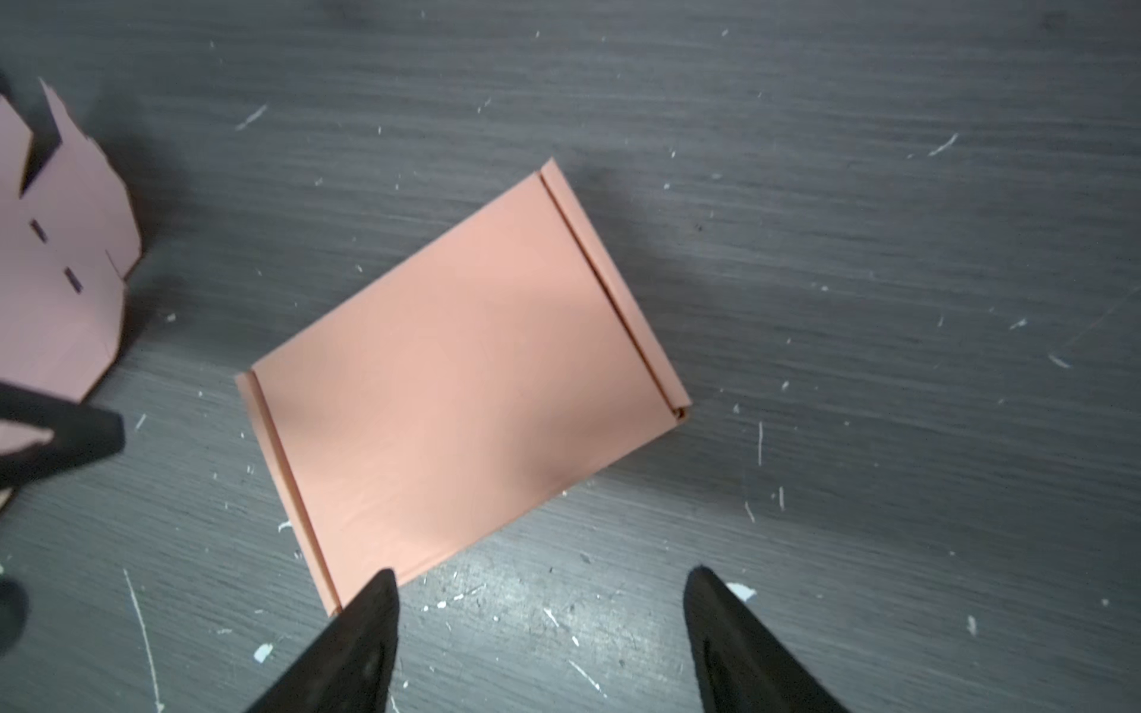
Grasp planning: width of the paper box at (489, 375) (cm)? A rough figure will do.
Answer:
10 centimetres
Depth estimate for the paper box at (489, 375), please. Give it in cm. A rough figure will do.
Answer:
15 centimetres
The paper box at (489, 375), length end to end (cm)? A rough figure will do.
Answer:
15 centimetres
